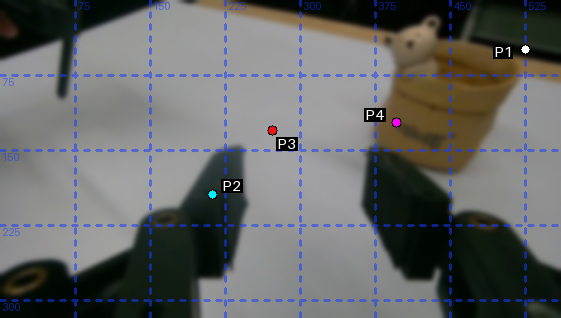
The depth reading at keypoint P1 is 135 cm.
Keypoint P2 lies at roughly 7 cm from the camera.
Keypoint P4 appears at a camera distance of 22 cm.
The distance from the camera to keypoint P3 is 29 cm.
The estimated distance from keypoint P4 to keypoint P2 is 19 cm.
